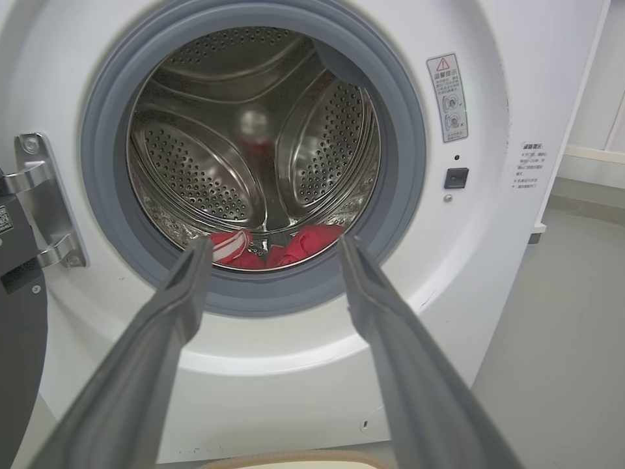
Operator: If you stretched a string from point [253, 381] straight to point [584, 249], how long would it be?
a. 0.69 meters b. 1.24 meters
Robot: b.
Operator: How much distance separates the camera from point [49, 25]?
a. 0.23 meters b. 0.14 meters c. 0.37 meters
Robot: a.
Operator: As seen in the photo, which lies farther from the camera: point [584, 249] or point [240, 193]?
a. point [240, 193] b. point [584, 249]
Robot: b.
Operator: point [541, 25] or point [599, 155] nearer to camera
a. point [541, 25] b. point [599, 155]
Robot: a.
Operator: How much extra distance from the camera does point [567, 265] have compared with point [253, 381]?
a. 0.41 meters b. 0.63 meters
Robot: b.
